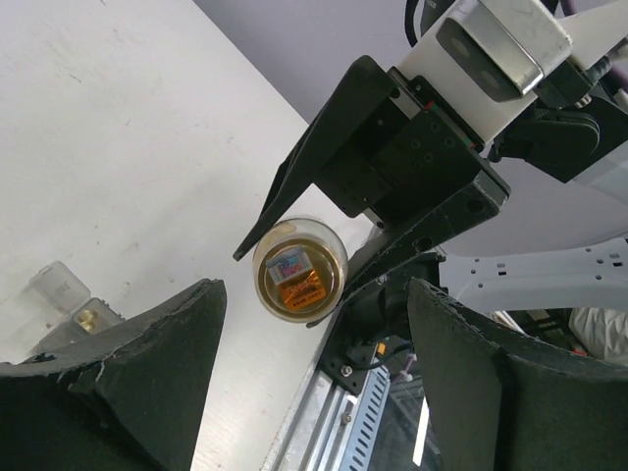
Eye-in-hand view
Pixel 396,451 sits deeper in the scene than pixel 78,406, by 43 cm.
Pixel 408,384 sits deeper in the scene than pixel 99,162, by 16 cm.
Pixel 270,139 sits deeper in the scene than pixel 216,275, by 16 cm.
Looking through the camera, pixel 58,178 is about 36 cm away.
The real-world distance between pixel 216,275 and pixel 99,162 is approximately 17 cm.
